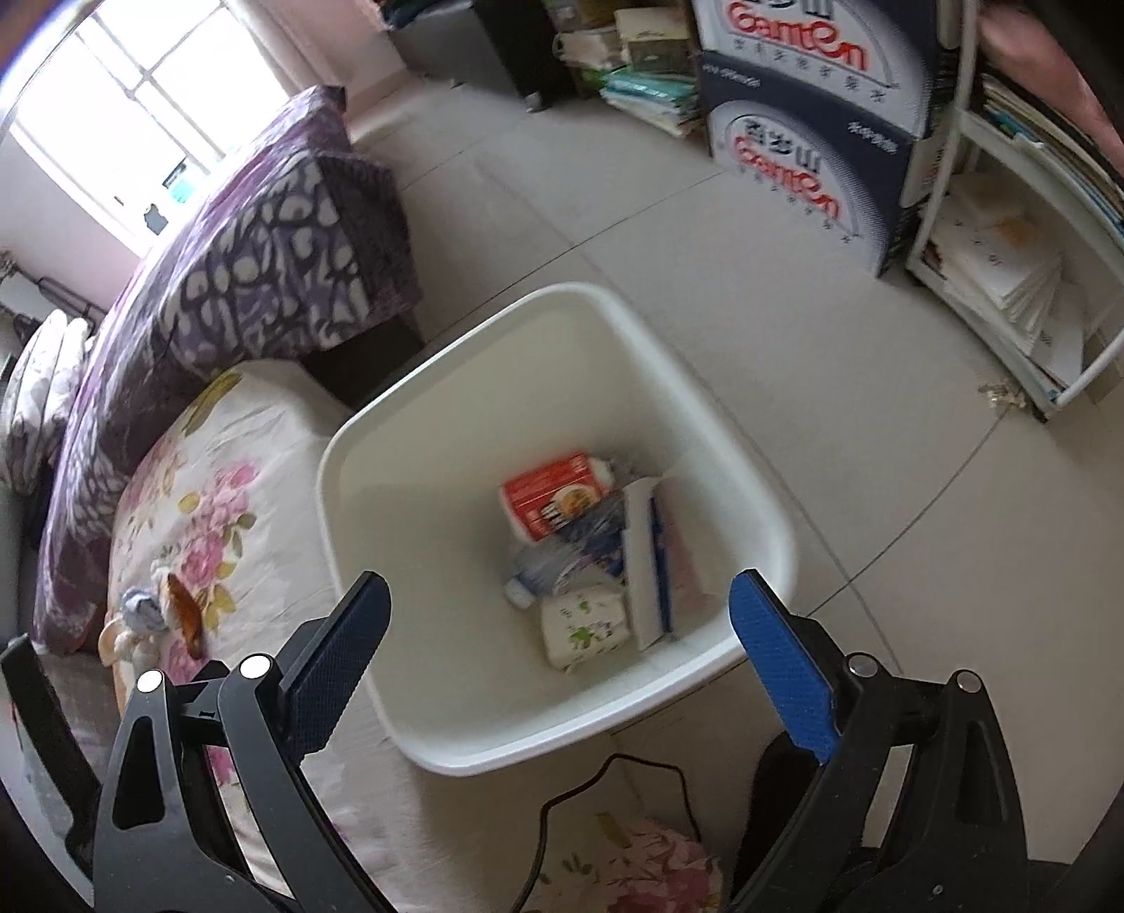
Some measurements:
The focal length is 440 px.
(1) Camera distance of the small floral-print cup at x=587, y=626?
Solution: The camera is 38.9 centimeters from the small floral-print cup at x=587, y=626.
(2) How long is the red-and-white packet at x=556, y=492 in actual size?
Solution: It's 10.1 centimeters long.
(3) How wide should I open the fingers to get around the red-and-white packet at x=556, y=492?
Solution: 5.6 centimeters or so.
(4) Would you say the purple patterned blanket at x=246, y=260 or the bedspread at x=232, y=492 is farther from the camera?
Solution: That would be the purple patterned blanket.
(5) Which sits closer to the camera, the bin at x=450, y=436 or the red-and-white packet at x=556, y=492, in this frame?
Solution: That would be the bin.
